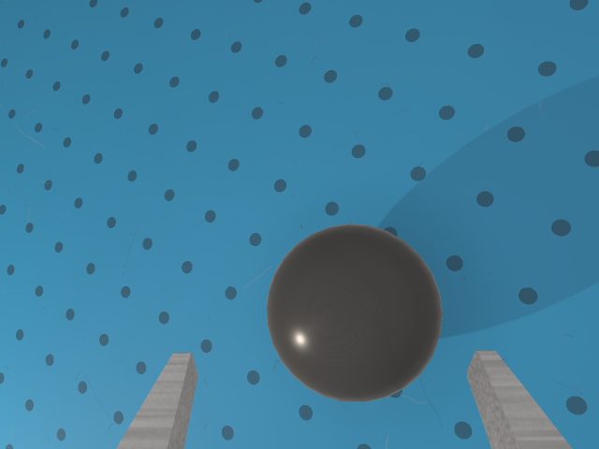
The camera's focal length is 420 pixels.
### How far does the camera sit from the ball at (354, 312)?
Depth: 13.0 cm.

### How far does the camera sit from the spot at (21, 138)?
Depth: 29.2 cm.

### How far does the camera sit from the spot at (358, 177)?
Depth: 20.3 cm.

